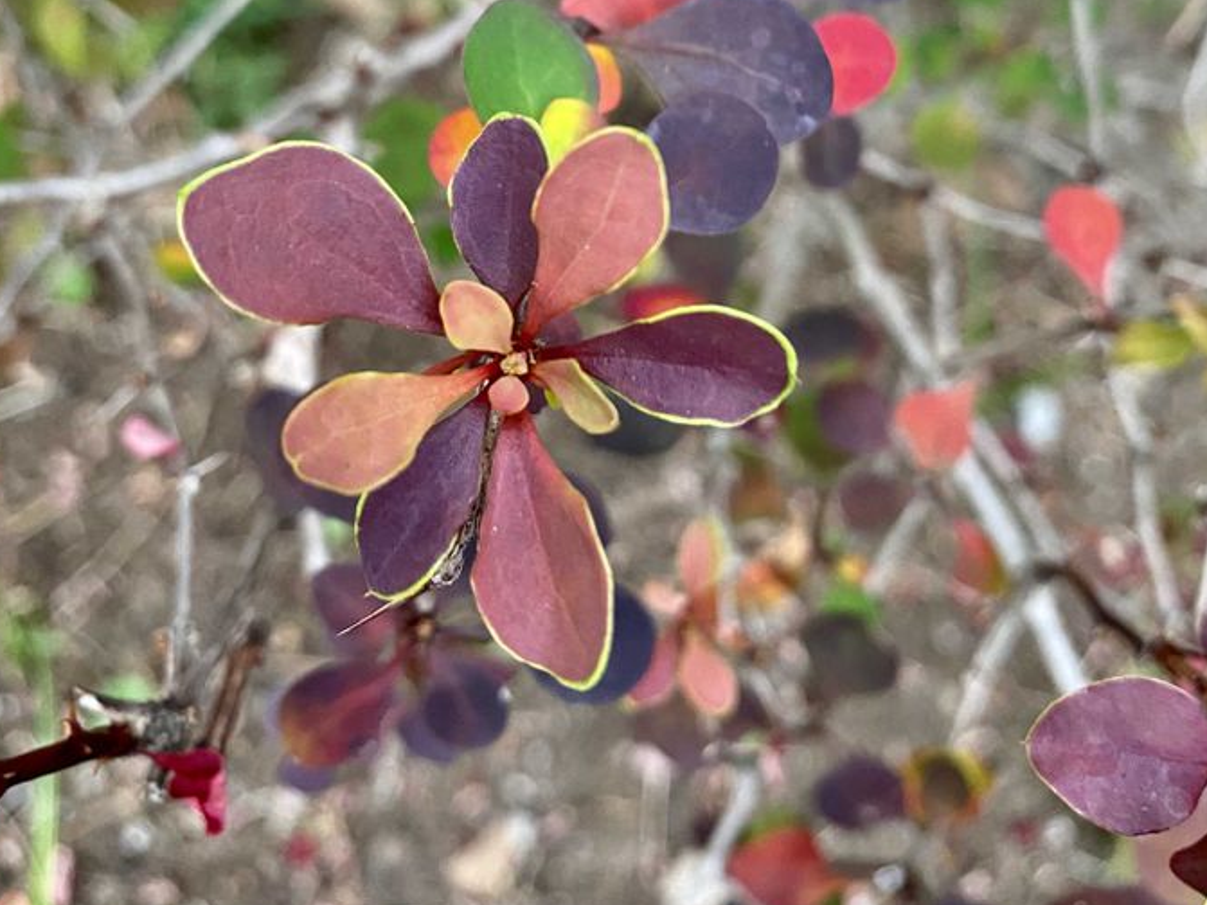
Prompt: Of the leaf cluster rosette at <493, 369> and the surface at <378, 648>, which lies nearer to the camera?
Response: leaf cluster rosette at <493, 369>

Prompt: What's the z-distance of the dark purple leaf at <308, 240> from the camera, in metres? Number only.
Response: 0.164

Prompt: For this image, determine the depth of the green leaf at <524, 62>. Use metres. Number only.
Response: 0.177

Prompt: Could you estimate how far the surface at <310, 216> is from the camera, in metres? Number only.
Response: 0.164

Prompt: What's the distance to the surface at <542, 513> from the camera position, in metres? Number only.
Response: 0.169

Prompt: What depth would a depth sensor at the camera report for the surface at <576, 229>, in metres? Number only.
Response: 0.161

